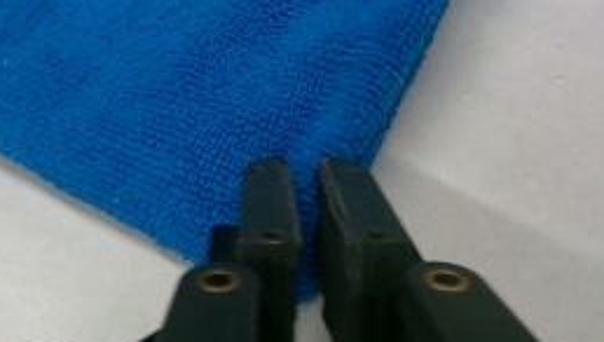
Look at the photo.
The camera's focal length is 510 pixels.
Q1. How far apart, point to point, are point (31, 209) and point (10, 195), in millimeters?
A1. It's about 10 mm.

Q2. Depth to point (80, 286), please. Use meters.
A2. 0.124 m, roughly.

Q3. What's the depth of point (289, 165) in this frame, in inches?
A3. Maybe 3.9 in.

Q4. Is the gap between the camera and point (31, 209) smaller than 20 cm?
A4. yep

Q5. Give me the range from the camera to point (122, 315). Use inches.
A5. It's about 4.7 in away.

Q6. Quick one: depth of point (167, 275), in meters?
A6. It's 0.118 m away.

